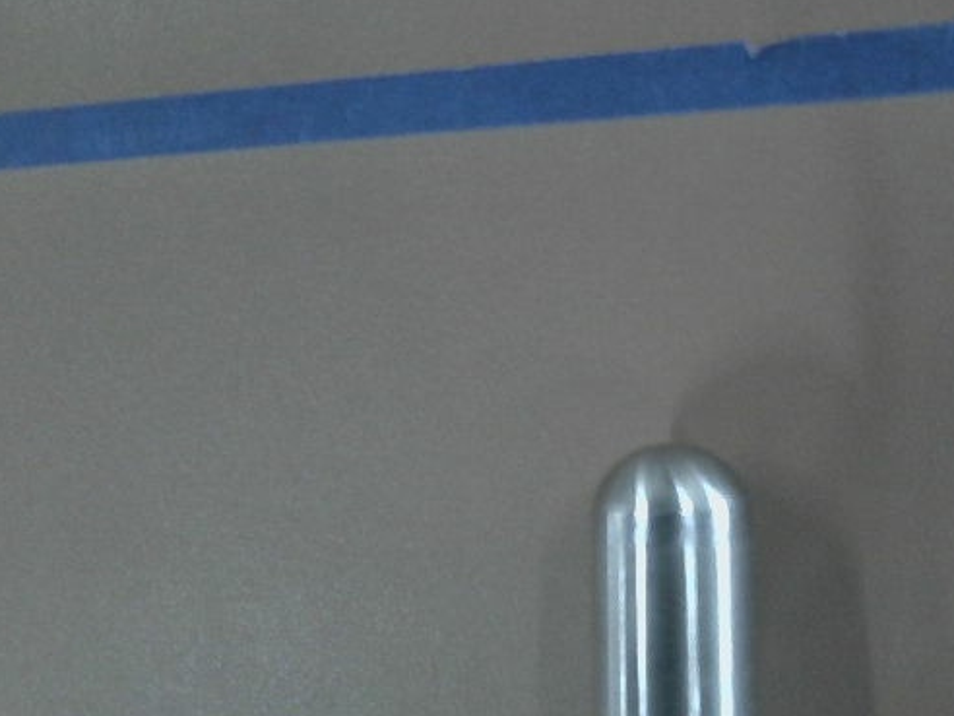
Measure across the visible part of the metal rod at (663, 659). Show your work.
True size ≈ 2.3 cm
Endpoints: (604, 659), (749, 659)
Size in the image = 749 - 604 = 145 px
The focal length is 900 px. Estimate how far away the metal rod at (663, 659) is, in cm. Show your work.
Depth = focal length * true size / size in the image = 900 * 2.3 / 145 = 14.3 cm
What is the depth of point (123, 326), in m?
0.166
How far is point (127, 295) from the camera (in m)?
0.164
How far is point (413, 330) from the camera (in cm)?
15.5
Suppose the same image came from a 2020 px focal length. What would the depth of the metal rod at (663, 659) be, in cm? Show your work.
Depth = focal length * true size / size in the image = 2020 * 2.3 / 145 = 32.0 cm
